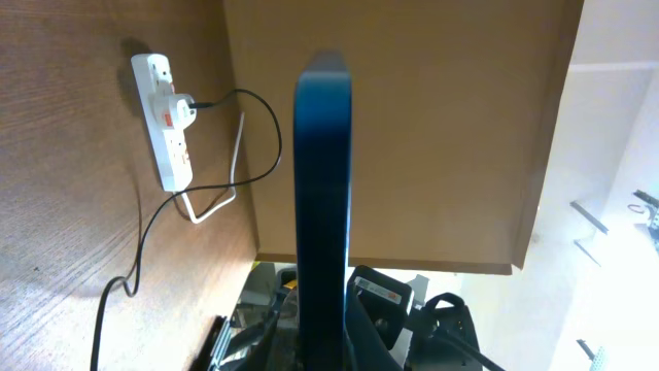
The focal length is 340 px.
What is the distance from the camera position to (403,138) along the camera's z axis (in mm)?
857

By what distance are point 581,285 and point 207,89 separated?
317.8cm

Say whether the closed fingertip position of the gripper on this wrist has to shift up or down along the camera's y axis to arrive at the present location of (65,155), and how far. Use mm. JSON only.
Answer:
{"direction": "up", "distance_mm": 67}

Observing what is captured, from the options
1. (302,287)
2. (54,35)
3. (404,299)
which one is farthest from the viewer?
(54,35)

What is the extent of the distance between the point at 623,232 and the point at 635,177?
0.416 meters

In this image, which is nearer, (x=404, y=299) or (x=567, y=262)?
(x=404, y=299)

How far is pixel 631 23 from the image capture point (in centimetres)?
193.1

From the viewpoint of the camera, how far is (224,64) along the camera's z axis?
795mm

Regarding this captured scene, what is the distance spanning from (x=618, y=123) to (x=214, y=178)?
2594 mm

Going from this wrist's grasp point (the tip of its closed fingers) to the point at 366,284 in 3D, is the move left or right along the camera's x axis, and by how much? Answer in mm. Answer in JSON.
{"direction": "right", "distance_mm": 25}

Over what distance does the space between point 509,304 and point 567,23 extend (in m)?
2.696

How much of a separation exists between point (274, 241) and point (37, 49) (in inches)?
32.36

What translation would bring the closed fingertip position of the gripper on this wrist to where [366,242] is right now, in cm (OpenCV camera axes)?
(10.9, 13.6, 91.3)

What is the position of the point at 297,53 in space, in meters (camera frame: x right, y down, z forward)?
(-0.080, -0.323, 0.808)

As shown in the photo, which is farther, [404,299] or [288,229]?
[288,229]

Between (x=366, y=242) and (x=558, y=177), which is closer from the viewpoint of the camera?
(x=366, y=242)

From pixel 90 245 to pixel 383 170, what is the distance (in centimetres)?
67.5

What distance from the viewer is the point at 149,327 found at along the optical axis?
49.2cm

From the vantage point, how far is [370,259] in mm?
1019

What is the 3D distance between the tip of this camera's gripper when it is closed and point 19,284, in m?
0.354

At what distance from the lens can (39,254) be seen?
321 millimetres

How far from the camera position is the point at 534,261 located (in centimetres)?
263.6

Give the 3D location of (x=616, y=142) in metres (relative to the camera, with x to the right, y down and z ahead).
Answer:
(1.912, -0.291, 2.208)

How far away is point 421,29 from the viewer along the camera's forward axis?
753mm

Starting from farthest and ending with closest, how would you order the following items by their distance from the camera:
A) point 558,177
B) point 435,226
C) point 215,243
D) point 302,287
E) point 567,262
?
point 567,262
point 558,177
point 435,226
point 215,243
point 302,287

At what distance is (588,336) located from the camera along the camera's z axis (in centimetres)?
263.7

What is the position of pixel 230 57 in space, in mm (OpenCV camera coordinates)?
(-247, -320, 825)
